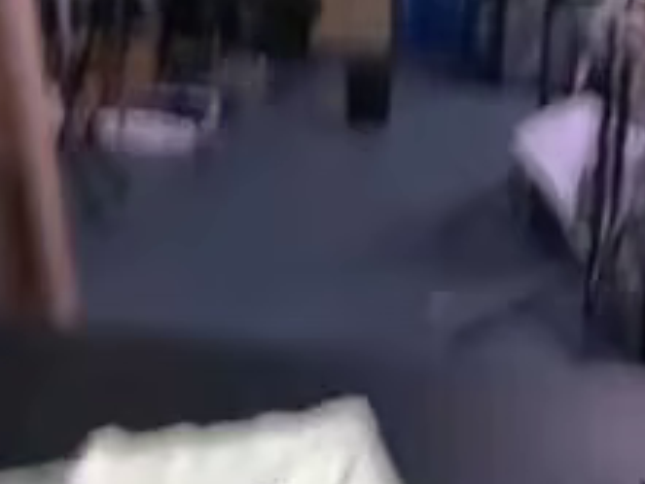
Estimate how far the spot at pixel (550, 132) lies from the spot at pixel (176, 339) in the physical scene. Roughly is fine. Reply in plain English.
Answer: The estimated distance from the spot at pixel (550, 132) to the spot at pixel (176, 339) is 2.8 m.
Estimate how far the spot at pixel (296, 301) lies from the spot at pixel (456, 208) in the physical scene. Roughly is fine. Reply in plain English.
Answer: The estimated distance from the spot at pixel (296, 301) to the spot at pixel (456, 208) is 1.1 m.
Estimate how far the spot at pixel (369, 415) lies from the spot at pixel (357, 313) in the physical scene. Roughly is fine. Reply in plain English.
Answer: The estimated distance from the spot at pixel (369, 415) to the spot at pixel (357, 313) is 2.2 m.
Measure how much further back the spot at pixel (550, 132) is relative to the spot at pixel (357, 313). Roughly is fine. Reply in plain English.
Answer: Seen from the camera, the spot at pixel (550, 132) lies further off than the spot at pixel (357, 313) by about 0.5 m.
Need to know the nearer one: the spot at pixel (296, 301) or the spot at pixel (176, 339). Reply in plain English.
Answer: Comparing how far the spot at pixel (296, 301) and the spot at pixel (176, 339) are from the camera, the nearer is the spot at pixel (176, 339).
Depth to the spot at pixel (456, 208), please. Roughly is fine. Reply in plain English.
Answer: The spot at pixel (456, 208) has a depth from the camera of 3.8 m.
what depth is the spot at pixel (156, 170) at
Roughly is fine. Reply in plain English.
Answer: In this image, the depth of the spot at pixel (156, 170) is roughly 4.3 m.
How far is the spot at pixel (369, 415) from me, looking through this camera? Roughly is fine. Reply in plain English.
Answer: In camera coordinates, the spot at pixel (369, 415) has a depth of 0.6 m.
